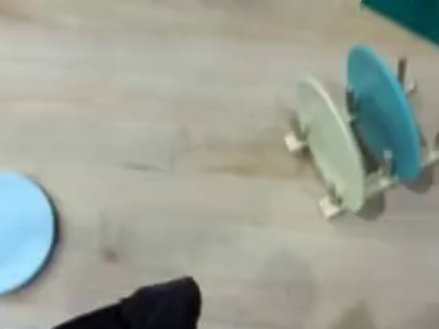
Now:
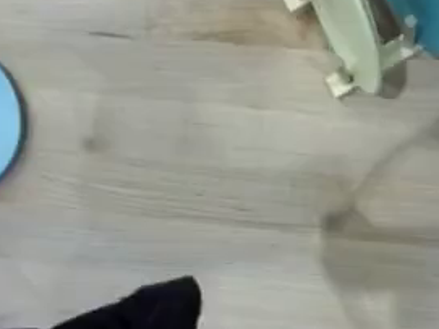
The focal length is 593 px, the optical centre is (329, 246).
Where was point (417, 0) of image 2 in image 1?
[392, 142]
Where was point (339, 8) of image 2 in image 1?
[331, 147]
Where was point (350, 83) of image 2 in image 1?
[339, 205]
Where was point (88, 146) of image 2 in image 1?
[110, 257]
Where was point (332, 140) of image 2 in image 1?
[323, 253]
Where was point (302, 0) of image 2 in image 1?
[300, 143]
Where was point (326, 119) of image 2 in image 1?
[317, 236]
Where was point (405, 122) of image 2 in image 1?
[385, 239]
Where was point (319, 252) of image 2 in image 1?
out of view
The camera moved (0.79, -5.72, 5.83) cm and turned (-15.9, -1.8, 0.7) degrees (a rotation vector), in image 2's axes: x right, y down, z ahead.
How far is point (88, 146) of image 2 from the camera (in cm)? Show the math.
In image 1: (110, 257)
Lens distortion: small
With the camera's turn undone = (110, 257) rotated by (15.9, 1.8, -0.7) degrees = (123, 92)
Shift in y = 92 - 146 = -54 px
Pixels from centre = 92 - 246 = -154 px
Depth = (focal length * move down - pixels from centre * move ahead) / shift = (593 * (-5.72) - (-154) * 5.83) / (-54) = (-3391.96 - (-897.82)) / (-54) = -2494.14 / (-54) = 46.2 cm
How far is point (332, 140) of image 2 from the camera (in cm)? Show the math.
In image 1: (323, 253)
Lens distortion: small
With the camera's turn undone = (323, 253) rotated by (15.9, 1.8, -0.7) degrees = (341, 85)
Shift in y = 85 - 140 = -55 px
Pixels from centre = 85 - 246 = -161 px
Depth = (focal length * move down - pixels from centre * move ahead) / shift = (593 * (-5.72) - (-161) * 5.83) / (-55) = (-3391.96 - (-938.63)) / (-55) = -2453.33 / (-55) = 44.6 cm
